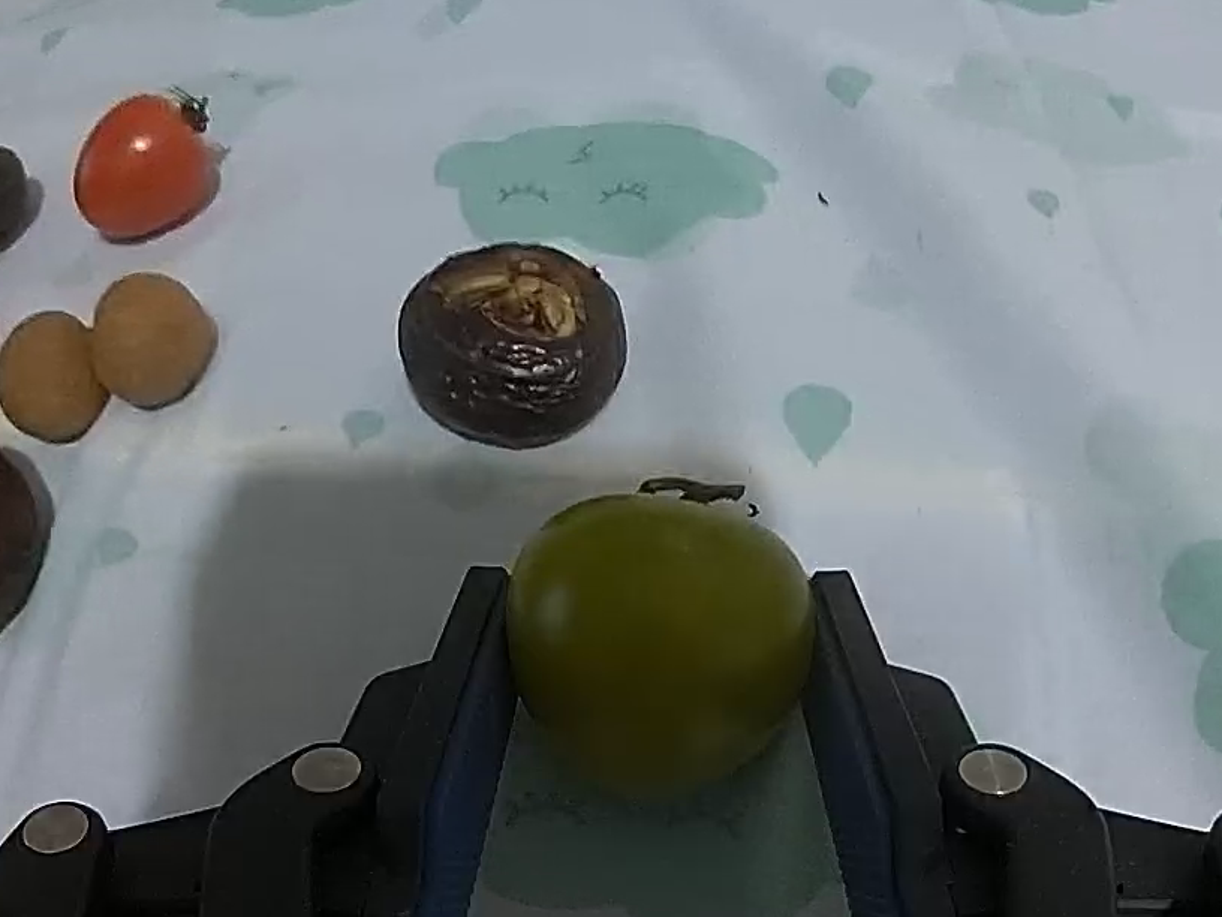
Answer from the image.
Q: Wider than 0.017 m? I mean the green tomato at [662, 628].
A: yep
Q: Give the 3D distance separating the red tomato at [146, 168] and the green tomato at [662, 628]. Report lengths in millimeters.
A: 158 mm
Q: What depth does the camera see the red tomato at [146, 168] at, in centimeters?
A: 18.0 cm
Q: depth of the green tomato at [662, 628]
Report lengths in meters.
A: 0.097 m
